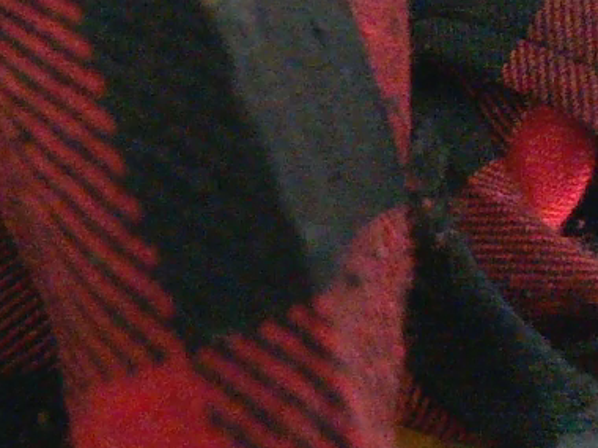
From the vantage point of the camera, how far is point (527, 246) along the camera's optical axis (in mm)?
76

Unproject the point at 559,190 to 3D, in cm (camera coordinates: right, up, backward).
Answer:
(3.3, 0.4, -8.1)

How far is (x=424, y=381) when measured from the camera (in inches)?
2.80

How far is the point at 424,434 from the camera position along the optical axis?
0.069m

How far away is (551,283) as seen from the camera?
0.250ft

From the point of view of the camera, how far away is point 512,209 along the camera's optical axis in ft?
0.249

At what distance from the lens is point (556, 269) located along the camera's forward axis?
2.99 inches

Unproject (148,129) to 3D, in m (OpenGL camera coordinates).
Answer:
(-0.011, 0.007, -0.045)

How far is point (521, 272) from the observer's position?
76 mm

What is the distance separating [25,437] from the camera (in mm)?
60

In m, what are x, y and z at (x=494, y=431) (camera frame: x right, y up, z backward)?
(0.021, -0.023, -0.071)

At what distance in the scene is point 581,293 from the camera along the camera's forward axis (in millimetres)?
76
